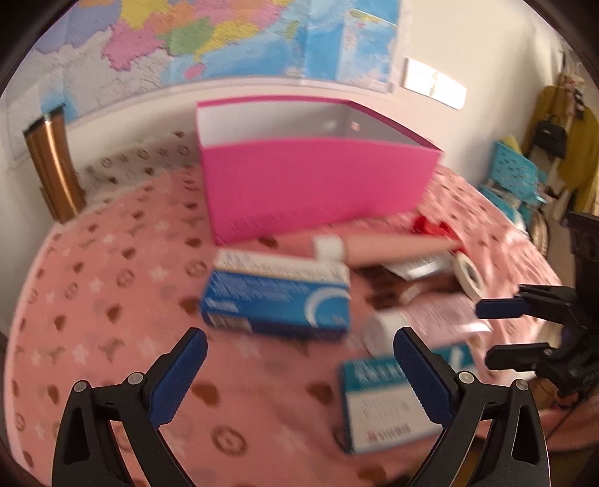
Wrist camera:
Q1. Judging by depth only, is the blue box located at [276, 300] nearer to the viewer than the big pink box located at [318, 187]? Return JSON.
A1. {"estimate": true}

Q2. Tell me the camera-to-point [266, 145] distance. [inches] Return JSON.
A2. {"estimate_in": 6.4}

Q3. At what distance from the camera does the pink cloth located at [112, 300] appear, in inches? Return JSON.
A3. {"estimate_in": 6.4}

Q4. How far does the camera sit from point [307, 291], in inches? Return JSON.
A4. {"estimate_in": 6.6}

